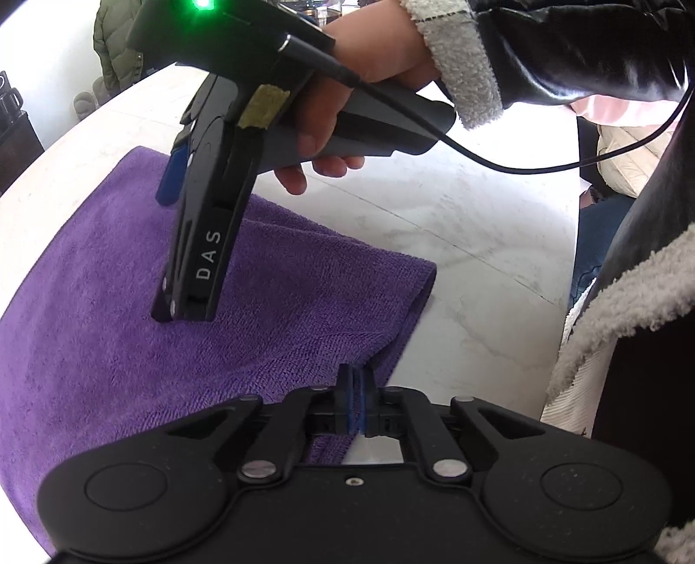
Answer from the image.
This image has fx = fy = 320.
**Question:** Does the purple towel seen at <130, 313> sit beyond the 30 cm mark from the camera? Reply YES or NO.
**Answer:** NO

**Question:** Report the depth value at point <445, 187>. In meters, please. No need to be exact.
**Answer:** 0.25 m

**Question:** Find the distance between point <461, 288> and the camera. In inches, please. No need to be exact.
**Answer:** 8 in

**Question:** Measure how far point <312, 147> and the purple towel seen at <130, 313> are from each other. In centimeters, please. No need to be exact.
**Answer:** 15 cm

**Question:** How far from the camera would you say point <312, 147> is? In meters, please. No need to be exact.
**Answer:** 0.13 m

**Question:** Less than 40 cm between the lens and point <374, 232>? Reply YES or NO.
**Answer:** YES

